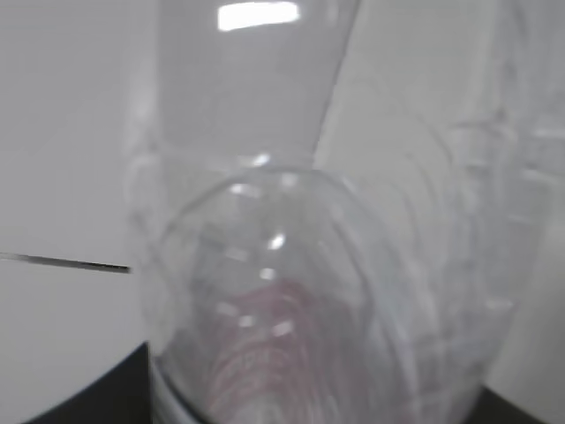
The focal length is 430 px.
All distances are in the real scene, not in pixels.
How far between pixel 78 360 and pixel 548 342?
0.37 metres

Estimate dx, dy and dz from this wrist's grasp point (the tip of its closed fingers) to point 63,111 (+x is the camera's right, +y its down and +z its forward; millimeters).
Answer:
(-198, -108, 270)

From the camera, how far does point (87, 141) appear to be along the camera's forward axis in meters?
0.39

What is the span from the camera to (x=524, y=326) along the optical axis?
0.23 meters

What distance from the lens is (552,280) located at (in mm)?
224

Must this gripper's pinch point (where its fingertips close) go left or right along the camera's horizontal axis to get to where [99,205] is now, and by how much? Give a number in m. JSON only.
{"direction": "left", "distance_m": 0.170}

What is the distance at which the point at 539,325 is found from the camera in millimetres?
218

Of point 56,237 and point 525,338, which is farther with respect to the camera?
point 56,237

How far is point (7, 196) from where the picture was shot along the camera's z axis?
382 mm

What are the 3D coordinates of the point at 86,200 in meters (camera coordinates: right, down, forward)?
(-0.179, 0.002, 0.397)

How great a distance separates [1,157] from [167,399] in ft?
1.27

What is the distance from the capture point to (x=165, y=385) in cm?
7.7

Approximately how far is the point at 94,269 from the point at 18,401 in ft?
0.43

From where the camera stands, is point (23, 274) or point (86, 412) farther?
point (23, 274)

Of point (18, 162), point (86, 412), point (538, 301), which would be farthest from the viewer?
point (18, 162)

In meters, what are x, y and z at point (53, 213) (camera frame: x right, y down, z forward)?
(-0.205, 0.014, 0.391)

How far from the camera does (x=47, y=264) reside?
0.39m

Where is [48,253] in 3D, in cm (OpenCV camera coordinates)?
(-20.8, 5.0, 39.1)

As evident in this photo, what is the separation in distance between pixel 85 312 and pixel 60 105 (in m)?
0.19

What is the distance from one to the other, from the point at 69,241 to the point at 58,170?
0.213ft

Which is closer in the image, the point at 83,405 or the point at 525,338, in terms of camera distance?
the point at 83,405

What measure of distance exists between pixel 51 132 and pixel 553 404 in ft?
1.35

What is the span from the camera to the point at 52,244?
1.283ft

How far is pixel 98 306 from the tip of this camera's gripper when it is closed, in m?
0.34

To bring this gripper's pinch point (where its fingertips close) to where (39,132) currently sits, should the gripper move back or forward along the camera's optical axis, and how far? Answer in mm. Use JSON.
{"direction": "forward", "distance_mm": 267}

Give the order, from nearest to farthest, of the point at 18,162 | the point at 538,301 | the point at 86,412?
the point at 86,412, the point at 538,301, the point at 18,162

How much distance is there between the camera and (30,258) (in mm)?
389
